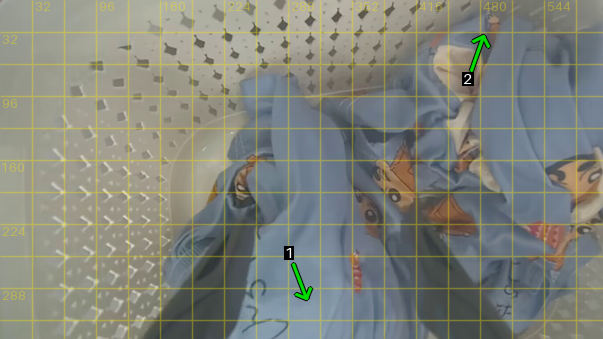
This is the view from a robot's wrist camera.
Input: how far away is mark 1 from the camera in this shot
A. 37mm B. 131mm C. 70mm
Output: B
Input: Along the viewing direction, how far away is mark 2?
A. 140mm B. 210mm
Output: A
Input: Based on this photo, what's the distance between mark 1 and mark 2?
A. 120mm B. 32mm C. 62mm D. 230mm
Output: A
